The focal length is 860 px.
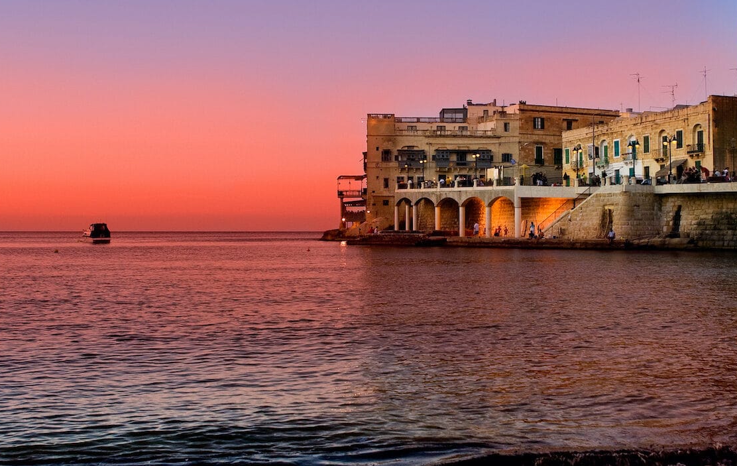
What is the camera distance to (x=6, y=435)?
879 centimetres

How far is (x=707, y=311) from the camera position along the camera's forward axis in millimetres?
18840

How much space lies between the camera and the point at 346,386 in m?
11.0

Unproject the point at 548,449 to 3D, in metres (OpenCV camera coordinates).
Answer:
(1.54, 1.84, 7.37)

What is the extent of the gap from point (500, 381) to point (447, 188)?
2350 inches

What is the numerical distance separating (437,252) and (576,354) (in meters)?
45.0

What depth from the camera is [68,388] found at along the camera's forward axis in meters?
11.4

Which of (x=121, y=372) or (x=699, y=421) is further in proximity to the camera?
(x=121, y=372)

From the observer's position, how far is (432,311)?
20.5 m

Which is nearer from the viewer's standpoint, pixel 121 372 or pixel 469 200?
pixel 121 372

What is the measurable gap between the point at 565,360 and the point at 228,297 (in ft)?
52.2

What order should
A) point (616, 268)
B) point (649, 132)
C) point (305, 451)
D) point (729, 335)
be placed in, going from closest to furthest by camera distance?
point (305, 451) → point (729, 335) → point (616, 268) → point (649, 132)

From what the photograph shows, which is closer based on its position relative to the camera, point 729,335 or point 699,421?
point 699,421

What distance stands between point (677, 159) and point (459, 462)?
186 feet

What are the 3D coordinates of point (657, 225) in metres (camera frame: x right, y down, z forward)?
(16.66, -0.45, 48.94)

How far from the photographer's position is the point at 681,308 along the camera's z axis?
19655 millimetres

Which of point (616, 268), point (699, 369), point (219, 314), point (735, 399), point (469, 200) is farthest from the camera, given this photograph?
point (469, 200)

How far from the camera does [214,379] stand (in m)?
11.8

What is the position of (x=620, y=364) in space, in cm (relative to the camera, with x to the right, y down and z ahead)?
(355, 186, 1207)

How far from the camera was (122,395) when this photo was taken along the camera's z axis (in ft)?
35.4

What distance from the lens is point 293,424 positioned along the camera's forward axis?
29.3 ft

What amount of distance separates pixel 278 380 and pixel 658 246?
39.3 metres

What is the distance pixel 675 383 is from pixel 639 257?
1304 inches
